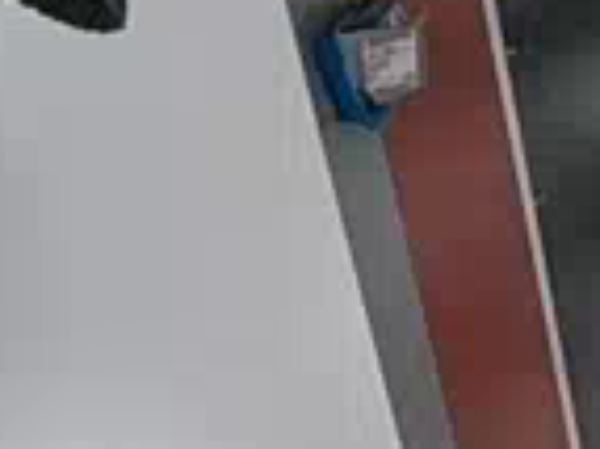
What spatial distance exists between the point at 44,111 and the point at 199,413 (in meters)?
0.127

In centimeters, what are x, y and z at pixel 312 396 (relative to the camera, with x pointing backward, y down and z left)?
(-43.0, 8.1, -0.7)

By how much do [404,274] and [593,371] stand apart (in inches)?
55.89

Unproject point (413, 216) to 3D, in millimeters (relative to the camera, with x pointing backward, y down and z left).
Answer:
(-2435, -23, -307)

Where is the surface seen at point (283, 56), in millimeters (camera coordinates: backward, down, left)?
(-439, -78, 6)

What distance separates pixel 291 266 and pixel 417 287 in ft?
6.507

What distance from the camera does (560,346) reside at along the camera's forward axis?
119.32 inches

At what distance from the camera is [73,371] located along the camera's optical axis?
32.4 cm

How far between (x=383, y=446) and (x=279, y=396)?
3.57 inches

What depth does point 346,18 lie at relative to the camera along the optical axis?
2.004 metres

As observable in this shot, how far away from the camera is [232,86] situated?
1.344ft

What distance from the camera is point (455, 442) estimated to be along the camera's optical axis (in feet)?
8.171

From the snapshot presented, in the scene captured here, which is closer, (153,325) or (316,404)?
(153,325)

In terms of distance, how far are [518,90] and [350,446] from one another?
2757mm

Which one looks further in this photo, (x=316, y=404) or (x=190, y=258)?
(x=316, y=404)

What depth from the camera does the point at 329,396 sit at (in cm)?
44.0

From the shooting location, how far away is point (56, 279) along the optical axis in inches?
12.76

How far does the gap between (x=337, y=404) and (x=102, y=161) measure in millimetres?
170

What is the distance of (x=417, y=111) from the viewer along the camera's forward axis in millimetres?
2487

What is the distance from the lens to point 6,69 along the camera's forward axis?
0.319m
